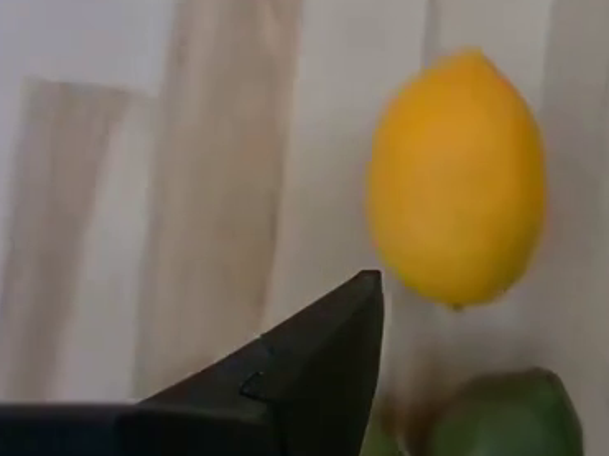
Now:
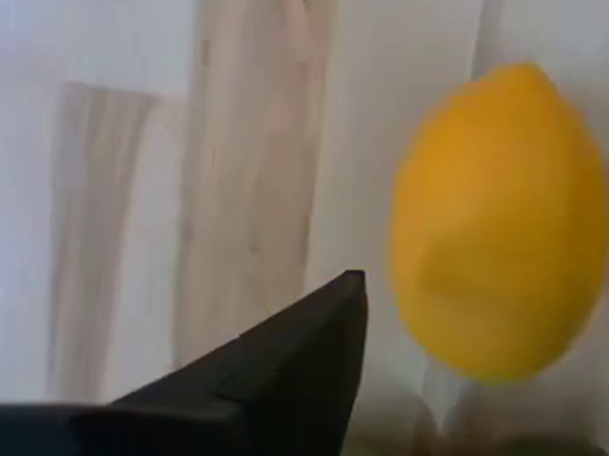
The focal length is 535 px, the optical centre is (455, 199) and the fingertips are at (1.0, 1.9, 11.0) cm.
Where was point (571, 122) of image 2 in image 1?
[514, 98]
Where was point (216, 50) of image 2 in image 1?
[190, 52]
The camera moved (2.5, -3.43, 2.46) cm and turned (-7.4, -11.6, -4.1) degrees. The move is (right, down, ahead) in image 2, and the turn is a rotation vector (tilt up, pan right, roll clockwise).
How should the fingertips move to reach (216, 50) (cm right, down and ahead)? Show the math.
Match in image 1: (190, 52)
Lens distortion: small
Corrected for the turn = (190, 52) rotated by (7.4, 11.6, 4.1) degrees = (318, -26)
Shift in x = 318 - 216 = 102 px
Pixels from centre = 318 - 455 = -137 px
Depth = (focal length · move right - pixels from centre · move ahead) / shift = (535 · 2.5 - (-137) · 2.46) / 102 = (1337.5 - (-337.02)) / 102 = 1674.52 / 102 = 16.4 cm
Right of the camera = (x - centre x) · depth / focal length = (216 - 455) · 16.4 / 535 = -7.3 cm
Down from the camera = (y - centre y) · depth / focal length = (50 - 199) · 16.4 / 535 = -4.6 cm
Offset = (right, down, depth) - fingertips = (-7.3, -4.6, 16.4) - (1.0, 1.9, 11.0) = (-8.3, -6.5, 5.4) cm
If I closed now, would that point be between the fingertips? no
